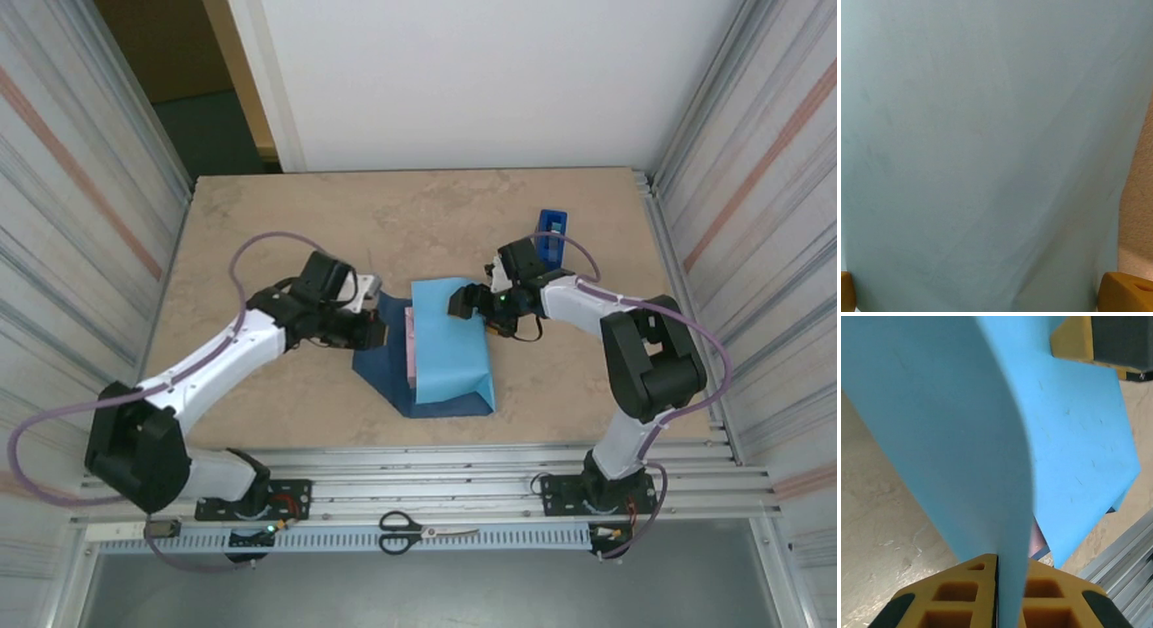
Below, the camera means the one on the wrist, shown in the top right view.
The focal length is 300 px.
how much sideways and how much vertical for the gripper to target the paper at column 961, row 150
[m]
Left by 0.00 m; up by 0.04 m
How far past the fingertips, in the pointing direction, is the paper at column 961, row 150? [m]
0.01 m
